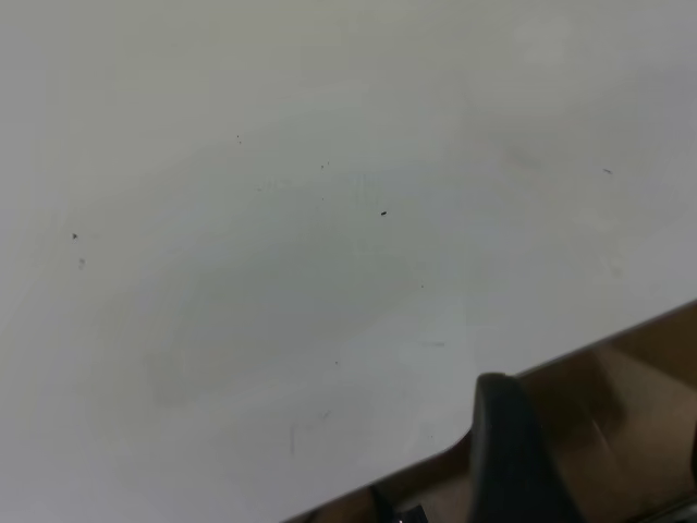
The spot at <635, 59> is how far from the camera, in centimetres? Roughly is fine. 49 cm
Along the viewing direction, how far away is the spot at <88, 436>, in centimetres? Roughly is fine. 42 cm
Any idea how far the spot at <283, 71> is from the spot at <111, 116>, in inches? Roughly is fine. 5 in
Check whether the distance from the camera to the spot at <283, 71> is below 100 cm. yes
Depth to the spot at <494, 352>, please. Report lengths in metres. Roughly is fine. 0.42 m
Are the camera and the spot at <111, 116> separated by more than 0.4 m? yes
